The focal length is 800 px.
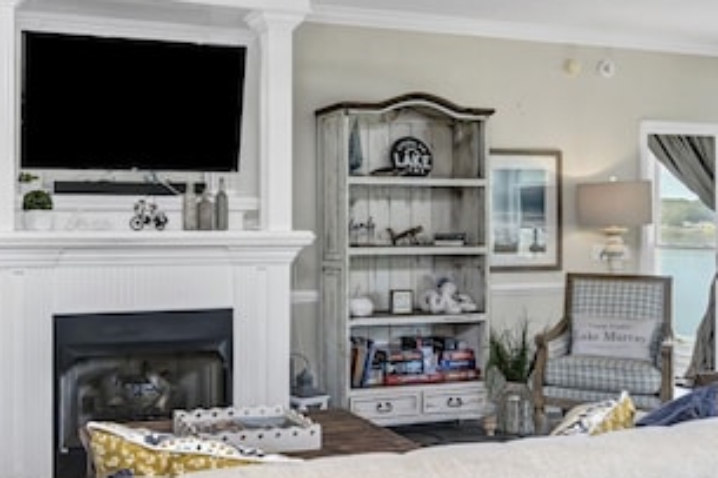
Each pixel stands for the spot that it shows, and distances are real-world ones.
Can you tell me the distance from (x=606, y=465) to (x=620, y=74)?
16.7 feet

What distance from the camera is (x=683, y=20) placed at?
5640 mm

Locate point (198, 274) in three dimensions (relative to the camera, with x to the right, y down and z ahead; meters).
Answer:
(-0.84, 0.18, 4.11)

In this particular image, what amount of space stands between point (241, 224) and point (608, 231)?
9.42 ft

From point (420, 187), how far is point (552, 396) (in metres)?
1.48

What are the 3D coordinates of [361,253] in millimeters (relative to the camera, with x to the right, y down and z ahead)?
(-7, 78, 4828)

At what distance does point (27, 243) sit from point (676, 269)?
16.2 feet

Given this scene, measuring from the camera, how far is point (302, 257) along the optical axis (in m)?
4.96

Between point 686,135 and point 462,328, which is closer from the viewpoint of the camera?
point 462,328

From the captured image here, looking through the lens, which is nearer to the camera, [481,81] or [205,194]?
[205,194]

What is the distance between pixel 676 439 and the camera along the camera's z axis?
1613 millimetres

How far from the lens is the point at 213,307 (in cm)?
416

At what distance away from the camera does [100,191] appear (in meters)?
4.18

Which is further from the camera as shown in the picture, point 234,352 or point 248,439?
point 234,352

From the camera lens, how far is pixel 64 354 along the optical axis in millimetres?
3790

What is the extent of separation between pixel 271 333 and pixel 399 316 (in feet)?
3.35

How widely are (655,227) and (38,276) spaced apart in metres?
4.63

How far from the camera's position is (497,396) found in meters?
5.29

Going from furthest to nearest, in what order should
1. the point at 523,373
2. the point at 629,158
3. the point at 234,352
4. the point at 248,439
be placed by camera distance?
the point at 629,158, the point at 523,373, the point at 234,352, the point at 248,439

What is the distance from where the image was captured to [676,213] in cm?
655

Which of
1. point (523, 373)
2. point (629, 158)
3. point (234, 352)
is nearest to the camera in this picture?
point (234, 352)

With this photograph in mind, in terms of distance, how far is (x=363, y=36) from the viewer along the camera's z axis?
16.8 feet

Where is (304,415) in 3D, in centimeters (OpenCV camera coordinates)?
(-24, 74, 343)
